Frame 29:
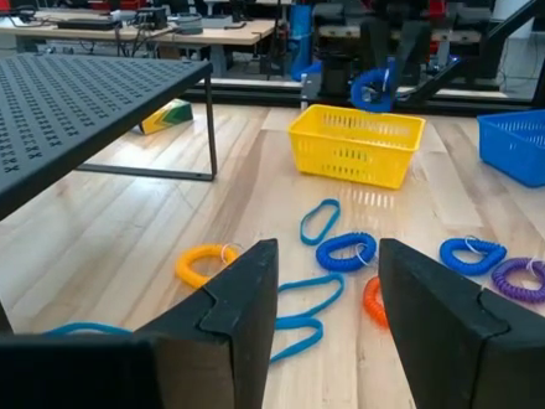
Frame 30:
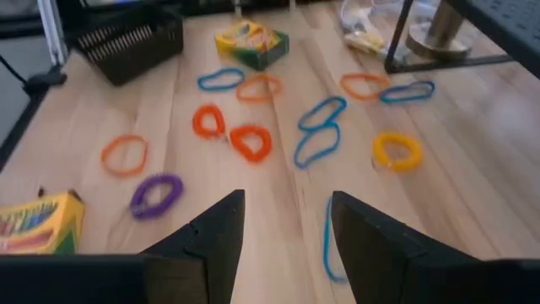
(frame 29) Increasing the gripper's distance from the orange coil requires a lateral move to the left.
